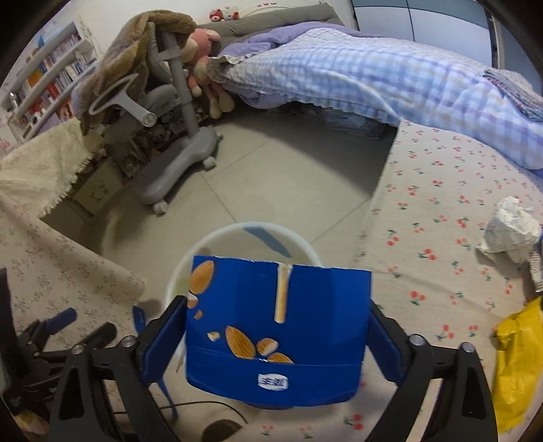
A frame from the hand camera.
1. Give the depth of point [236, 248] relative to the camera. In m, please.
0.276 meters
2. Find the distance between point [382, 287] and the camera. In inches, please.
6.4 inches
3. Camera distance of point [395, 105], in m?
0.358 meters
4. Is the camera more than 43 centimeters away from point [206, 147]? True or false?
true
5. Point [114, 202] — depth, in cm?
119.1 centimeters
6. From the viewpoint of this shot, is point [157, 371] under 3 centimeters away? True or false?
false
